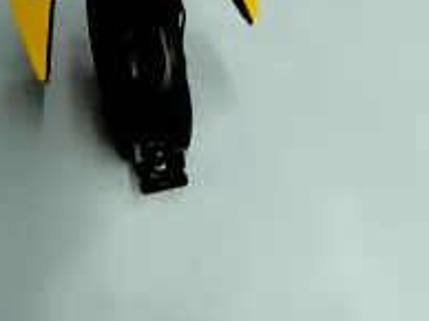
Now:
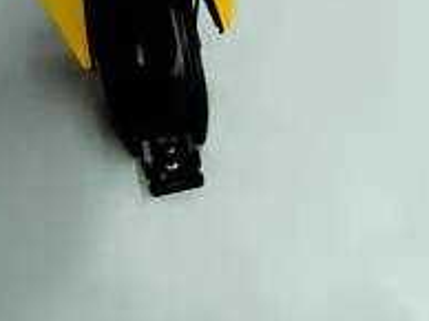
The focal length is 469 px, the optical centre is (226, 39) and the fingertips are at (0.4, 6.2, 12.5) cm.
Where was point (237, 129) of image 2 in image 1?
[224, 138]
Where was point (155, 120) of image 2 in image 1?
[146, 128]
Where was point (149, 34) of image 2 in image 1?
[141, 49]
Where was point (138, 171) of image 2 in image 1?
[129, 172]
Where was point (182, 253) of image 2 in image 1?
[174, 253]
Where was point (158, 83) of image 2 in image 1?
[150, 93]
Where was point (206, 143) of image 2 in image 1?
[191, 147]
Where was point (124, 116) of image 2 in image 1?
[119, 123]
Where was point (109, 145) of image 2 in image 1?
[103, 148]
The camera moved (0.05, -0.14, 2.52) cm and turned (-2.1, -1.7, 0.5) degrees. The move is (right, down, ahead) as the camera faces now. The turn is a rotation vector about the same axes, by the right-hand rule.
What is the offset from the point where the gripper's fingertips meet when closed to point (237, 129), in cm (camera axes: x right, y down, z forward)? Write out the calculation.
Match in image 1: (224, 138)
Lens distortion: small
With the camera's turn undone = (224, 138) rotated by (2.1, 1.7, -0.5) degrees = (239, 120)
Shift in y = 120 - 129 = -9 px, too small to triangulate
Estimated depth ≈ 22.1 cm
Right of the camera = (x - centre x) * depth / focal length = (237 - 226) * 22.1 / 469 = 0.5 cm
Down from the camera = (y - centre y) * depth / focal length = (129 - 39) * 22.1 / 469 = 4.2 cm
Offset = (right, down, depth) - fingertips = (0.5, 4.2, 22.1) - (0.4, 6.2, 12.5) = (0.1, -2.0, 9.6) cm
Is that point where the fingertips would close? no
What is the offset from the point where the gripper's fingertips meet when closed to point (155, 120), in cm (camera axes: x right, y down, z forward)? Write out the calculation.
Match in image 1: (146, 128)
Lens distortion: small
With the camera's turn undone = (146, 128) rotated by (2.1, 1.7, -0.5) degrees = (161, 111)
Shift in y = 111 - 120 = -9 px, too small to triangulate
Estimated depth ≈ 19.8 cm
Right of the camera = (x - centre x) * depth / focal length = (155 - 226) * 19.8 / 469 = -3.0 cm
Down from the camera = (y - centre y) * depth / focal length = (120 - 39) * 19.8 / 469 = 3.4 cm
Offset = (right, down, depth) - fingertips = (-3.0, 3.4, 19.8) - (0.4, 6.2, 12.5) = (-3.4, -2.8, 7.3) cm
Is that point where the fingertips would close? no
